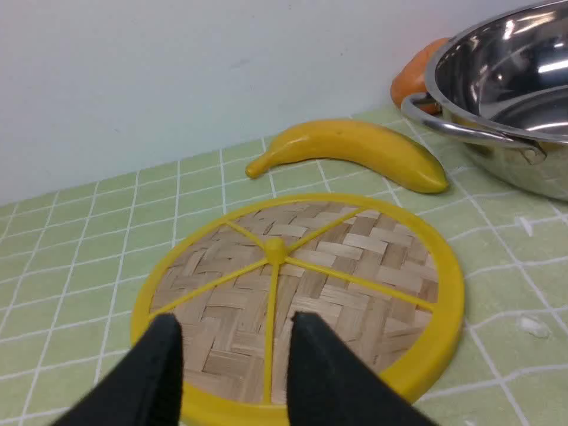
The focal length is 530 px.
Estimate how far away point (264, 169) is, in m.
0.495
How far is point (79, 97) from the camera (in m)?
0.524
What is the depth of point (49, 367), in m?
0.358
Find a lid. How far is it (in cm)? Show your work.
Pixel: (297, 296)
Opposite edges: (131, 338), (464, 279)
Size in pixels = sqrt((464 - 131)**2 + (338 - 279)**2) = 338 px
Physical size ~ 20.9 cm
Distance from the camera = focal length * physical size / size in pixels = 530 * 20.9 / 338 = 32.8 cm
